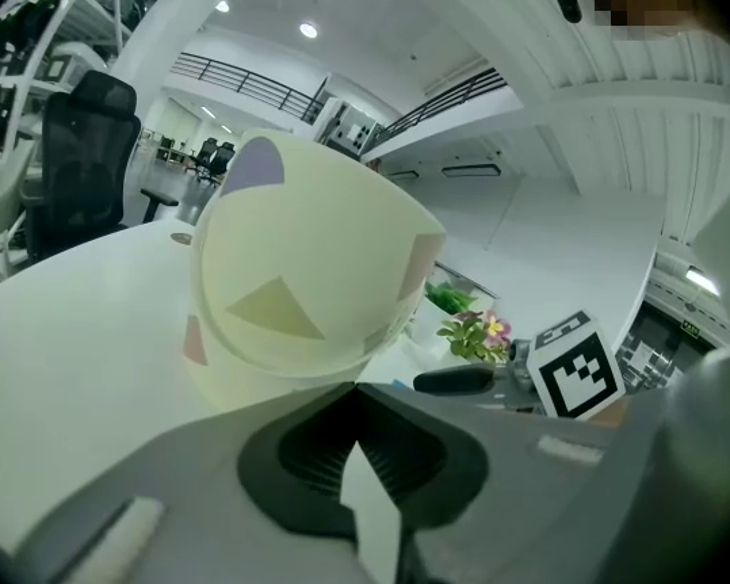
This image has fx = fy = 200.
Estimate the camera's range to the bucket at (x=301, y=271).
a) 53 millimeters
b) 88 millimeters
b
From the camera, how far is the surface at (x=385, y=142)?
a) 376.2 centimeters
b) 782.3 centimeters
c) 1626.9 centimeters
a
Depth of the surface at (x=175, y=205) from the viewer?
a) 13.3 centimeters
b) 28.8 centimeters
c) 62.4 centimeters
c
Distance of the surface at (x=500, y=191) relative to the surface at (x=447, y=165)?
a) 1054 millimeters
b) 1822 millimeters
a
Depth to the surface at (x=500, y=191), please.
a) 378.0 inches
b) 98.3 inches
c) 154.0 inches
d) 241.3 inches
b
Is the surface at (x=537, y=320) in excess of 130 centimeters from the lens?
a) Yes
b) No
a
